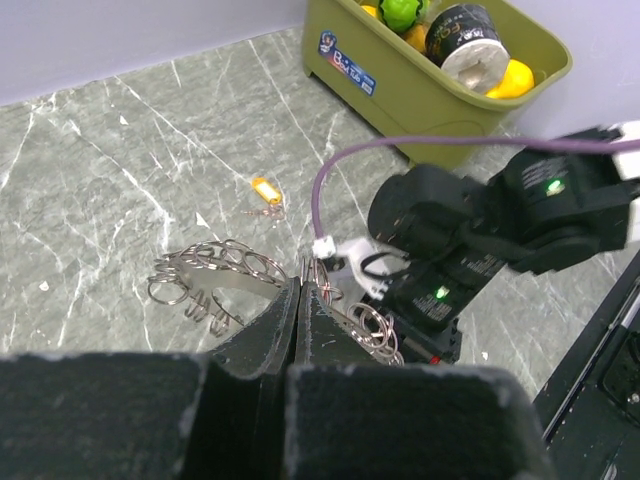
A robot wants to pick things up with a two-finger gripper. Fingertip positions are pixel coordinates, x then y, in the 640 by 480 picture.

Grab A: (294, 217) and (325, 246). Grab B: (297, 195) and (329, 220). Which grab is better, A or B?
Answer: B

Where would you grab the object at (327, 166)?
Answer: [[304, 189], [325, 196]]

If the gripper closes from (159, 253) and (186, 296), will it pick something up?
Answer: Yes

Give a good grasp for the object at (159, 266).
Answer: [[160, 292], [177, 257]]

